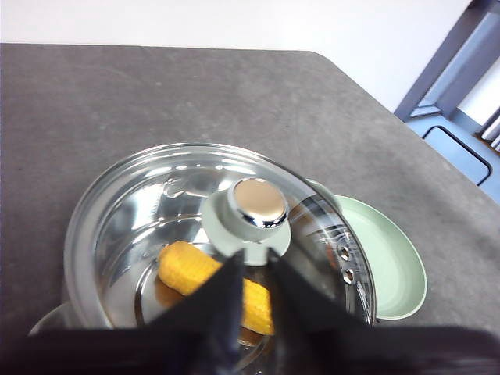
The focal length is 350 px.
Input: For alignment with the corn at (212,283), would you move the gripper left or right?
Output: left
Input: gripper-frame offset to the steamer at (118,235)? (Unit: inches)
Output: left 4.6in, down 2.8in and forward 6.0in
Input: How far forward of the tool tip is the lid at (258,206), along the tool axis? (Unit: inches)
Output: approx. 4.4in
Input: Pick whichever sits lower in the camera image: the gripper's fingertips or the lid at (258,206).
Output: the gripper's fingertips
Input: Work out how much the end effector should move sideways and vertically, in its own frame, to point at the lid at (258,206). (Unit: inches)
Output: right 0.1in and down 1.1in
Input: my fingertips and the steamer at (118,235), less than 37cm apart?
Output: yes
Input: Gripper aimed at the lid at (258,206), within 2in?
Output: yes
